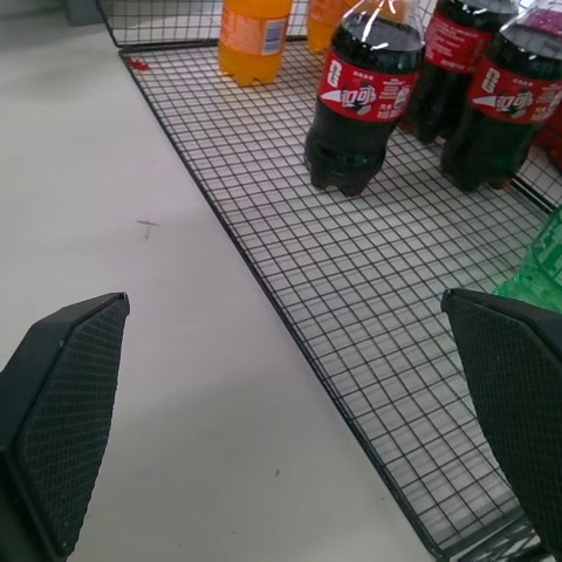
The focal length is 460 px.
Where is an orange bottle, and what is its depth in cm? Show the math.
Pixel: (254, 24)
Opposite edges: (220, 37), (283, 45)
Size in the image = sqrt((283 - 220)**2 + (45 - 37)**2) = 64 px
Physical size ~ 5.7 cm
Distance from the camera = focal length * physical size / size in the image = 460 * 5.7 / 64 = 41.0 cm
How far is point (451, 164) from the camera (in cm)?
36.7
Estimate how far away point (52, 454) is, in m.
0.064
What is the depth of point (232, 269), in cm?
28.7
